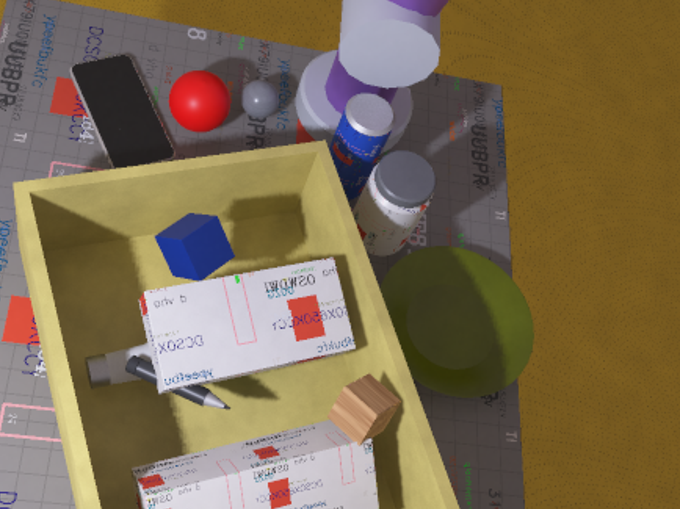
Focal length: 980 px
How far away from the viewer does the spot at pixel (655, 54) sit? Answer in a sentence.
That's 2.264m.
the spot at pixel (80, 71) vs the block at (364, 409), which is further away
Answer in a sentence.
It's the spot at pixel (80, 71).
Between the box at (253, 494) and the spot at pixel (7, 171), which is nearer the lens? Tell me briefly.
The box at (253, 494), I think.
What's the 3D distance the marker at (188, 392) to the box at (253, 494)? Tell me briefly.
Looks like 0.111m.
